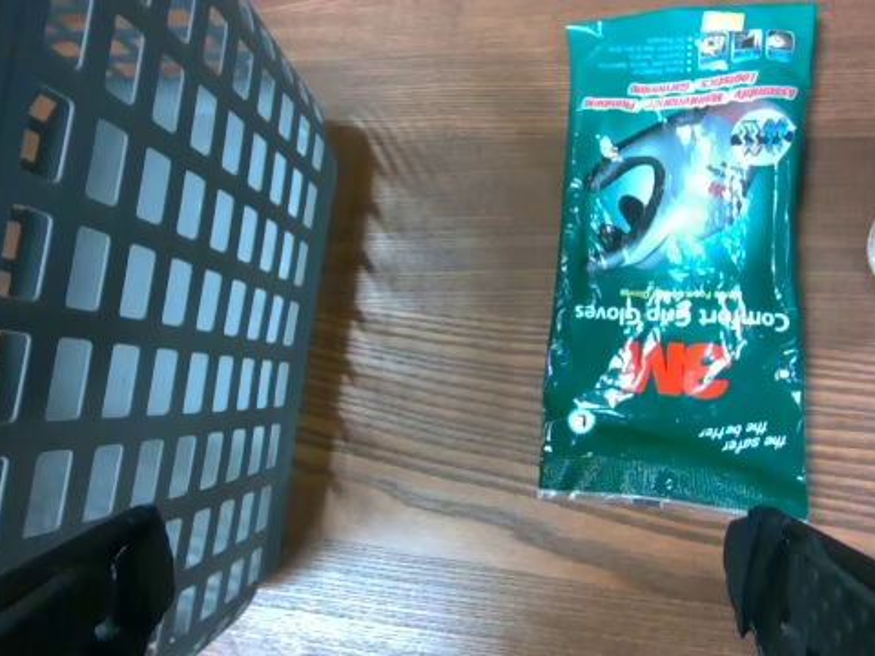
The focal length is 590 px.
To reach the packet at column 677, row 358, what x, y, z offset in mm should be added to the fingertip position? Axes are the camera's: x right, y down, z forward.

(124, -18, 235)

